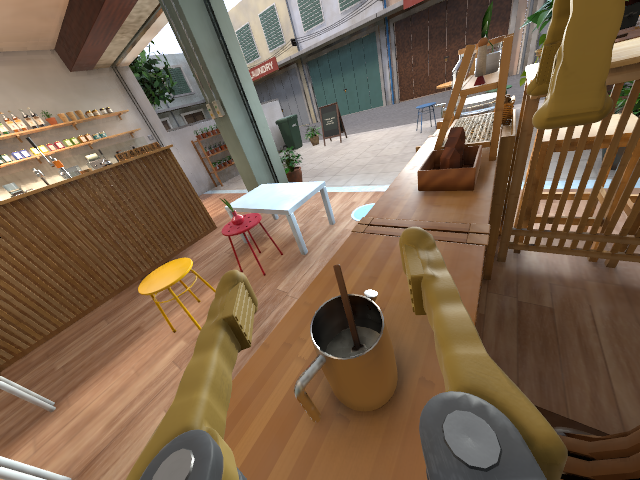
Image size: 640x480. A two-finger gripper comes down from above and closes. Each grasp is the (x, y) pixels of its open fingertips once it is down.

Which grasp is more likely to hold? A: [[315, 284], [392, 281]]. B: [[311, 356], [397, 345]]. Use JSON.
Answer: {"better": "B", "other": "off_balance"}

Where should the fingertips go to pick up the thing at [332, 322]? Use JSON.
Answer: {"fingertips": [[310, 346], [396, 351]]}

